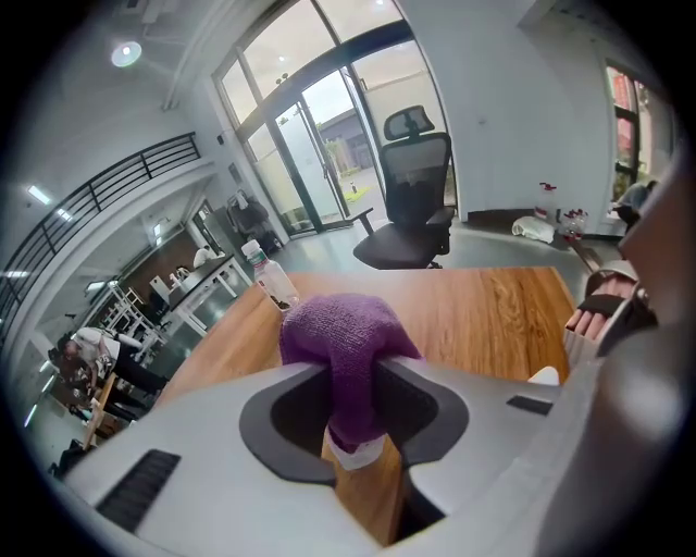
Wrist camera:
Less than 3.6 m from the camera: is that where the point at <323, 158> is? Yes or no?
Yes
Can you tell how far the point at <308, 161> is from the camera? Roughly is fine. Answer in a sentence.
I'd say 2.4 m.
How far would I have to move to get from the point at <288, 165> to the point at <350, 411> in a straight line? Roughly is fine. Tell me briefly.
3.4 m or so.
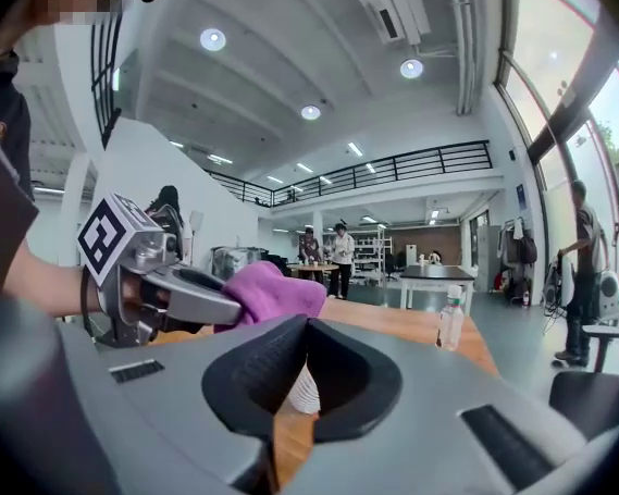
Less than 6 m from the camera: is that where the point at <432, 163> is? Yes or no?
Yes
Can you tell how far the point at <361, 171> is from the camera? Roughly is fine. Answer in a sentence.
I'd say 4.4 m.
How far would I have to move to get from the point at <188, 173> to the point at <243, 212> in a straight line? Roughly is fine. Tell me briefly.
1.7 m or so.
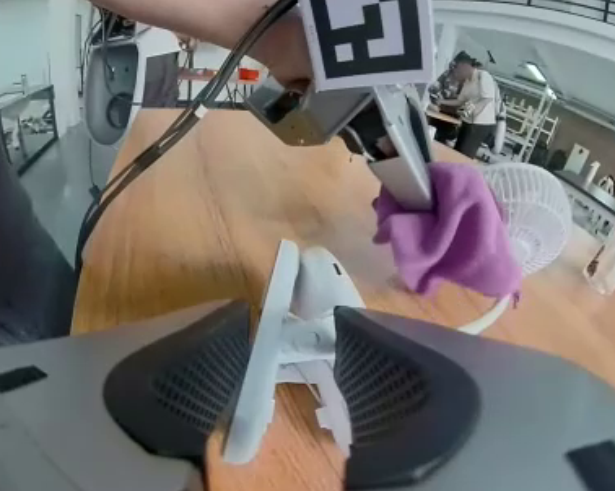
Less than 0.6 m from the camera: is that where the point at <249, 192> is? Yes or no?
Yes
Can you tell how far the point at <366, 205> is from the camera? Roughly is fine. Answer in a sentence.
I'd say 0.4 m.
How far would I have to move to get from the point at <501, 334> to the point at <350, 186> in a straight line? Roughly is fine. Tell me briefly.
0.3 m or so.
